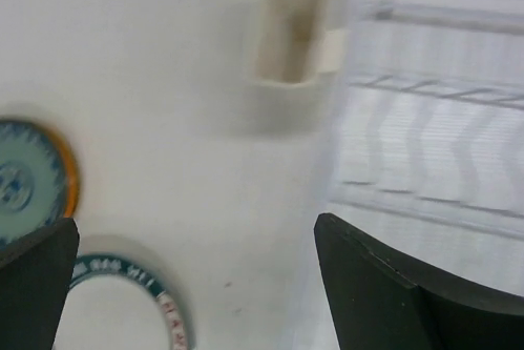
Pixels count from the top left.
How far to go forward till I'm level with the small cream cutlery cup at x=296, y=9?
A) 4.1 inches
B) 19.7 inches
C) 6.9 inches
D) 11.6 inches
C)
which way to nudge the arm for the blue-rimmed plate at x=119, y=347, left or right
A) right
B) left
B)
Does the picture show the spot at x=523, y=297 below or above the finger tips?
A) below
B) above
A)
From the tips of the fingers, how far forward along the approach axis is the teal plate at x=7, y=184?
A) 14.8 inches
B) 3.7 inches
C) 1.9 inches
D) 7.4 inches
D)
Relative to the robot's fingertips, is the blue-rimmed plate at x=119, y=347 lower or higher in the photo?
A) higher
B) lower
B)
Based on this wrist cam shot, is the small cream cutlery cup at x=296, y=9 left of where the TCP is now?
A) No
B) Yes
A)
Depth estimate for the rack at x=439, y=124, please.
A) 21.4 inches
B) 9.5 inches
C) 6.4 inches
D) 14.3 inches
D)
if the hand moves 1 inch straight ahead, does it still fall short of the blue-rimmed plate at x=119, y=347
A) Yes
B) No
A)
